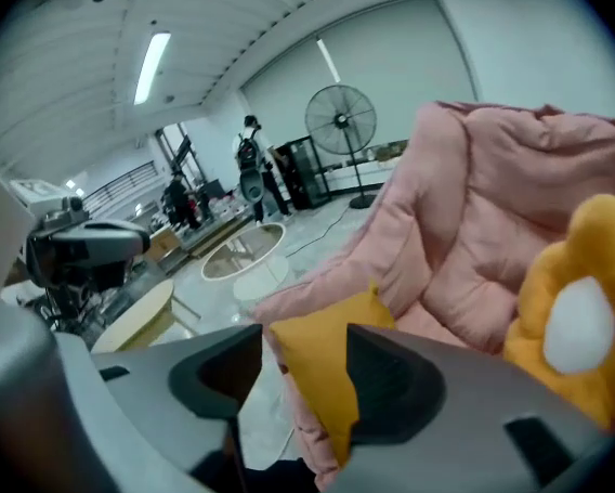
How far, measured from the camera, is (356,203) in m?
2.10

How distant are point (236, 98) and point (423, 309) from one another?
3.94m

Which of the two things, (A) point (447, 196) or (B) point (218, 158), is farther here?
(B) point (218, 158)

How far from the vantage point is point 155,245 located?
2.10 m

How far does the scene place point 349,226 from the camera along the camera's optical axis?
1707 millimetres

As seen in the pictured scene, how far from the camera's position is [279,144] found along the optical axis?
2.82 meters

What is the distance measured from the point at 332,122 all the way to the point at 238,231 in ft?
8.27

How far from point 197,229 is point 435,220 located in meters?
4.39

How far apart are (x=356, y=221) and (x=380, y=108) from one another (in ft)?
5.54

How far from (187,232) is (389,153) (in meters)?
4.67

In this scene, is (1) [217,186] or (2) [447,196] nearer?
(2) [447,196]

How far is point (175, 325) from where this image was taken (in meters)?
1.22

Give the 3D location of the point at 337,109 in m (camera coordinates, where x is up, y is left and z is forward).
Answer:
(1.517, -0.340, 1.467)

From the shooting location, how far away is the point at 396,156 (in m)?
2.04

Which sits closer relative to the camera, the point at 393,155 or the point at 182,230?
the point at 393,155

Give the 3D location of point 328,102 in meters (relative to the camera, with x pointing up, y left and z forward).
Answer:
(1.590, -0.242, 1.425)

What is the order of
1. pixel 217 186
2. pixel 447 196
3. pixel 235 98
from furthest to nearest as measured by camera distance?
1. pixel 217 186
2. pixel 235 98
3. pixel 447 196

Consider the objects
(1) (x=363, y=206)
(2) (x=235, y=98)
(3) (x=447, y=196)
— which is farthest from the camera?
(2) (x=235, y=98)

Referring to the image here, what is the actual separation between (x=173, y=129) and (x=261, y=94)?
13.596 feet

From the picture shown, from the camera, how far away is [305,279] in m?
0.33

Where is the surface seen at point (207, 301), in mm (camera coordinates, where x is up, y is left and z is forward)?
(-554, 990, 1411)

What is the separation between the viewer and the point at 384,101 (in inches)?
63.99

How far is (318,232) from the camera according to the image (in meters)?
1.84
